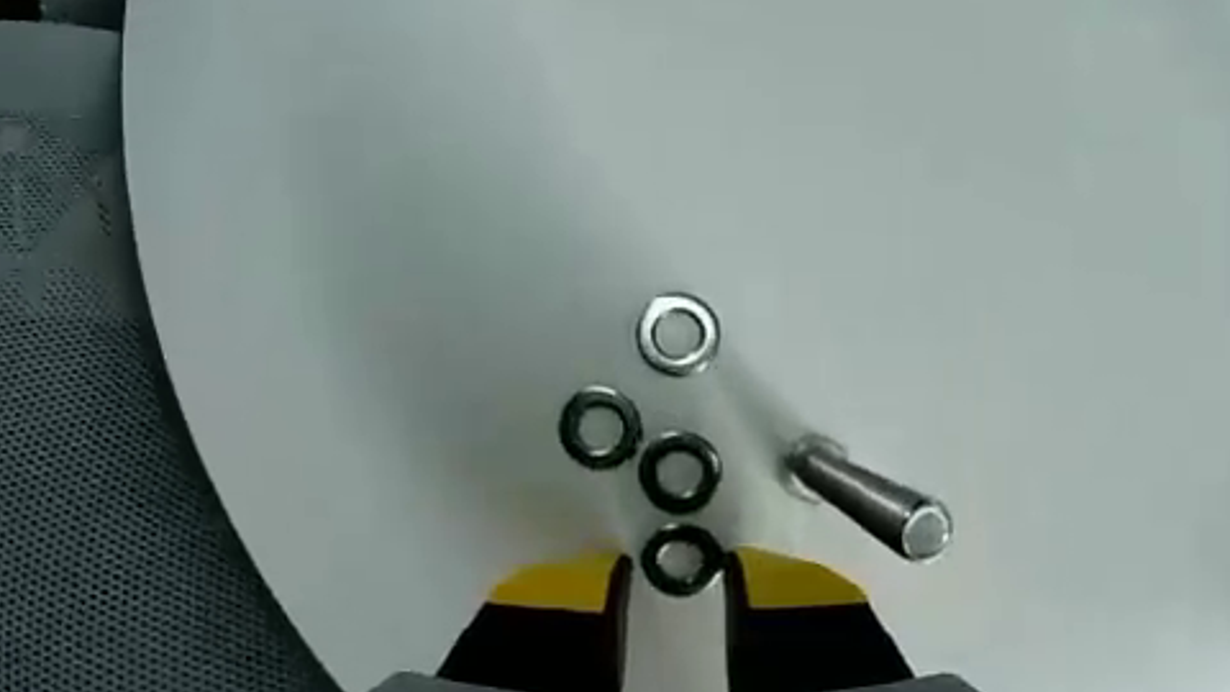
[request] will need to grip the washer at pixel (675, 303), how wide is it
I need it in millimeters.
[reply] 19 mm.
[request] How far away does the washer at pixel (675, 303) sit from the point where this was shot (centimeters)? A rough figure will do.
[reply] 13 cm.
